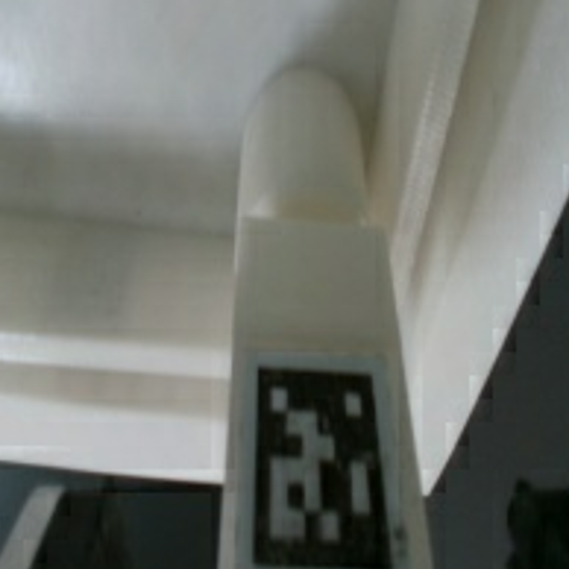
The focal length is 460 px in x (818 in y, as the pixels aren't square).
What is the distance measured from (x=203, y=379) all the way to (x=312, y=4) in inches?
2.56

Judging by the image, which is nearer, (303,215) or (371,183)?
(303,215)

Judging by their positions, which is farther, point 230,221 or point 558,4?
point 230,221

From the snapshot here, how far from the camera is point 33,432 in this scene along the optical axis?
134mm

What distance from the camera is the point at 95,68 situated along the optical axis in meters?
0.119

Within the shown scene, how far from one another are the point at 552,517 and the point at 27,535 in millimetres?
84

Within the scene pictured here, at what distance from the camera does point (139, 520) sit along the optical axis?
218 millimetres

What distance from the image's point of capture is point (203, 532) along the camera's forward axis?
224mm

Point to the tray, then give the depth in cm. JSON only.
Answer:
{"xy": [101, 247], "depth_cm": 13.6}

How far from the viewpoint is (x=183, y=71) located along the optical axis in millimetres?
120

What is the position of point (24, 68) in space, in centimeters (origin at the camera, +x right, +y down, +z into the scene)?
(-6.6, -3.1, 11.8)

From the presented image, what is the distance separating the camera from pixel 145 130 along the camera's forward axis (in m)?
0.127

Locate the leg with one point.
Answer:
[318,335]

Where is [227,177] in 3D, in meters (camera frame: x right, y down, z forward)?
(-0.017, -0.017, 0.134)

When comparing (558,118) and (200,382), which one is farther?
(200,382)

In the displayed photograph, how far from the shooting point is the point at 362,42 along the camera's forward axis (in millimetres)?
117

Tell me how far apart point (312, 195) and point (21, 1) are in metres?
0.074

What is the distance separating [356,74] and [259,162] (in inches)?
1.18

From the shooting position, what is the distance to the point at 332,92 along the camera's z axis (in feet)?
0.392
